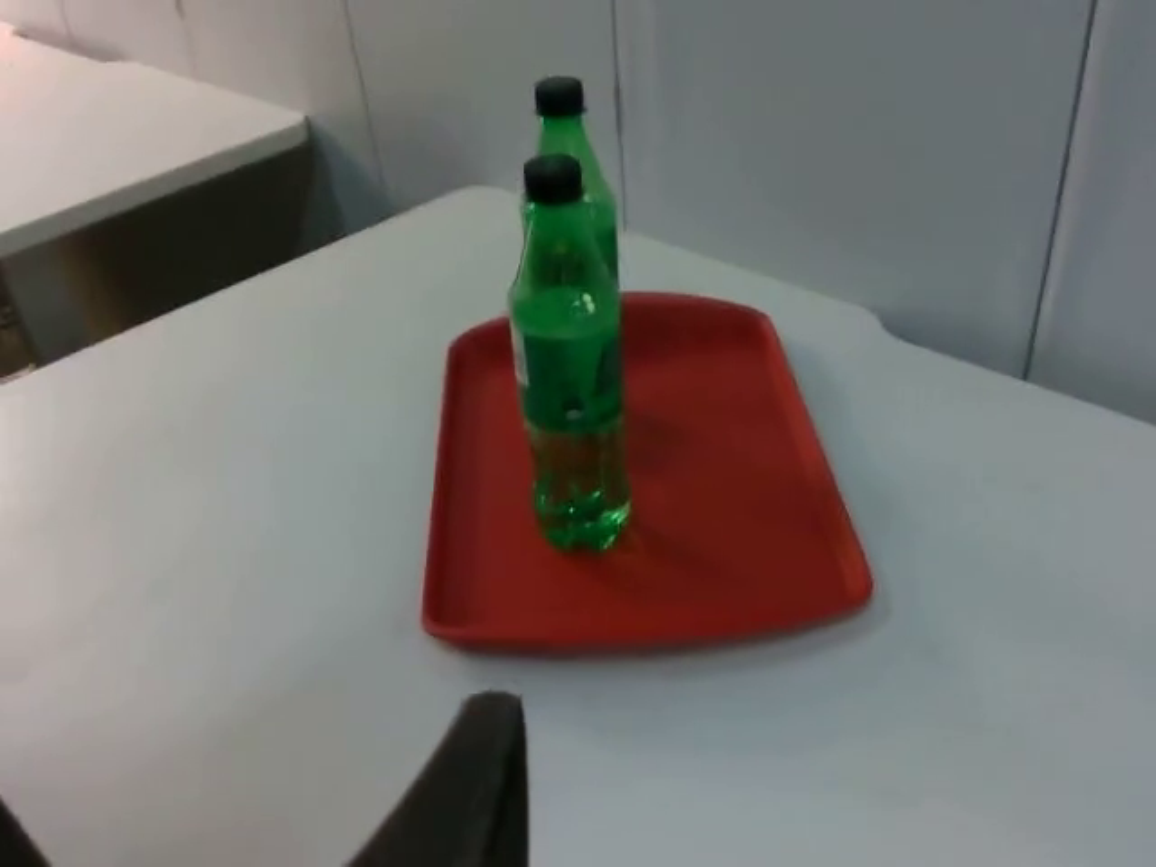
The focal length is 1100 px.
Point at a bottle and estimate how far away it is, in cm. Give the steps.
Pixel: (564, 293)
Opposite edges: (515, 355), (620, 350)
Span in pixels = √((620 − 515)² + (355 − 350)²) = 105 px
Real span ≈ 5.7 cm
Depth = focal length × real span / span in pixels = 1100 × 5.7 / 105 = 59.7 cm
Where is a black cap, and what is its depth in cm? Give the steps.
Pixel: (560, 98)
Opposite edges: (535, 96), (584, 96)
Span in pixels = 584 − 535 = 49 px
Real span ≈ 2.8 cm
Depth = focal length × real span / span in pixels = 1100 × 2.8 / 49 = 62.9 cm
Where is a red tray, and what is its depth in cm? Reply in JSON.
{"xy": [736, 546], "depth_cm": 66.7}
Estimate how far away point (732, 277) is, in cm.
95.3
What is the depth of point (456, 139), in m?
1.18
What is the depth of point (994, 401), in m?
0.77
